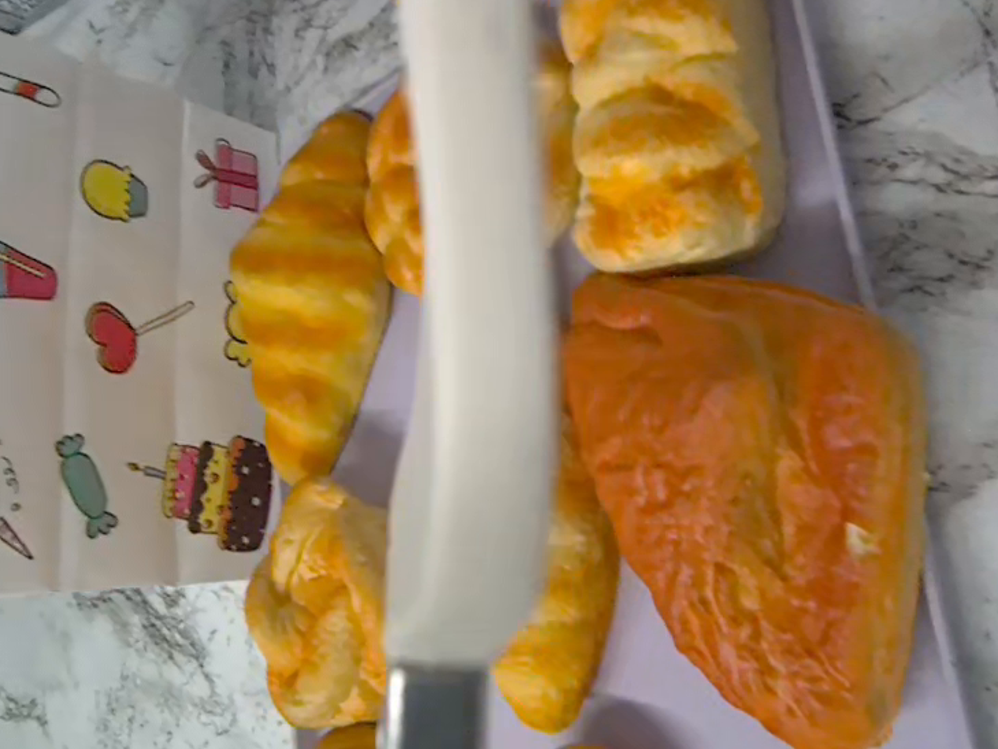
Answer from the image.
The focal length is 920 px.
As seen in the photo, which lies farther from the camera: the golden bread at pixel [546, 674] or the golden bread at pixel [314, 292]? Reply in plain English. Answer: Of the two, the golden bread at pixel [546, 674] and the golden bread at pixel [314, 292], the farther is the golden bread at pixel [314, 292].
